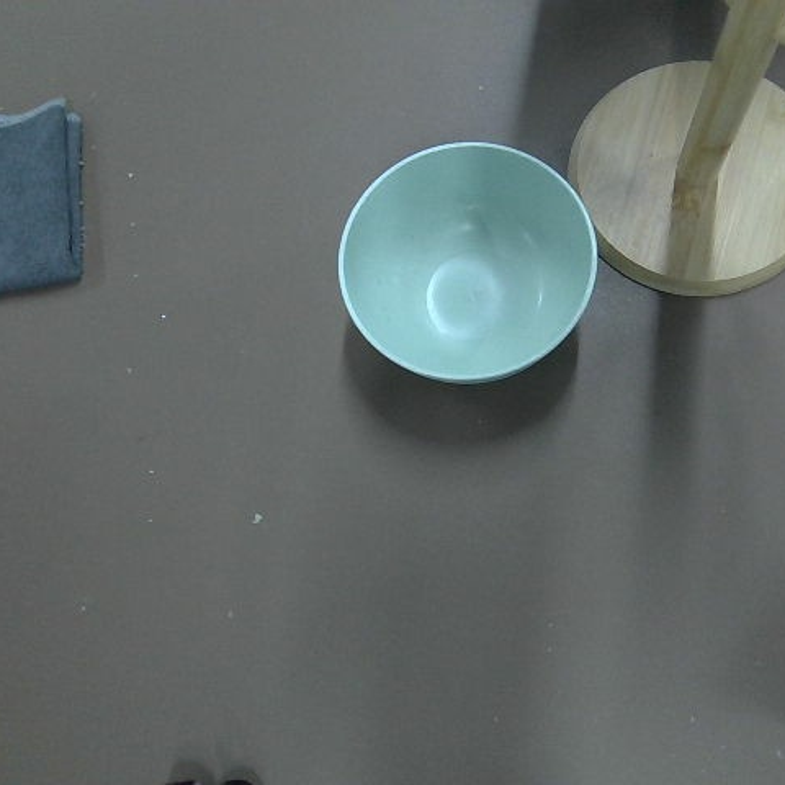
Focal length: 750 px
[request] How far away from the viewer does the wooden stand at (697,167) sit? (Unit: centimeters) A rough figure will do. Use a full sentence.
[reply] The wooden stand at (697,167) sits 42 centimeters from the camera.
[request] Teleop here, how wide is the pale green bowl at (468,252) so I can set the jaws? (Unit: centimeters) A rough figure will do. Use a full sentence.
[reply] To fit around the pale green bowl at (468,252), the fingers should spread 13 centimeters.
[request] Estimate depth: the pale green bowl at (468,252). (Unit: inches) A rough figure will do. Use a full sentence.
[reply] The pale green bowl at (468,252) has a depth from the camera of 17 inches.
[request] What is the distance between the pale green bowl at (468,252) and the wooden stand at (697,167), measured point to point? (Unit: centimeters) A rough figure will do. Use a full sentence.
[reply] The distance separating the pale green bowl at (468,252) and the wooden stand at (697,167) is roughly 14 centimeters.
